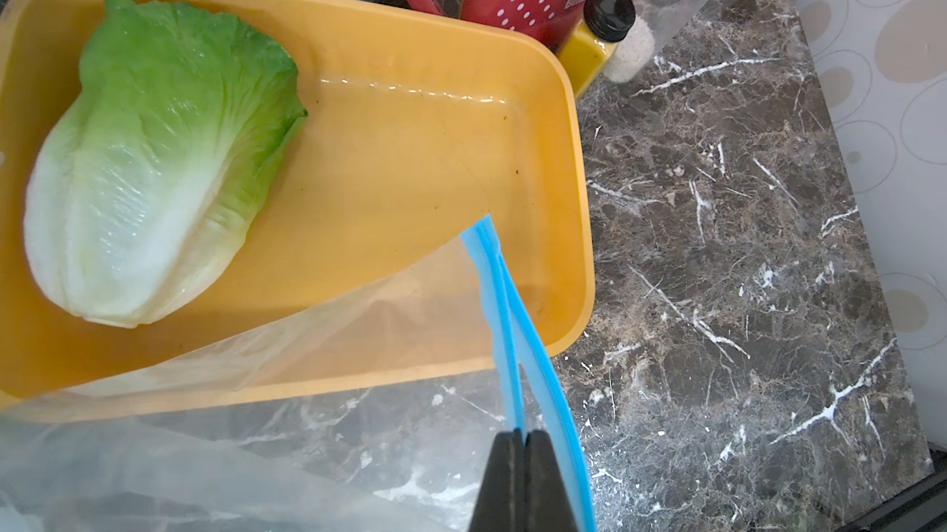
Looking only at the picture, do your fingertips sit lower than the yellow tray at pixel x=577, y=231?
yes

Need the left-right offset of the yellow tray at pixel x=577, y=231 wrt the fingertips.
4.7 cm right

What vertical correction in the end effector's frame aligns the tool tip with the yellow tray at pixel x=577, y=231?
4.3 cm down

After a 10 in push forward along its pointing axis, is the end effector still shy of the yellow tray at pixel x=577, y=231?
no

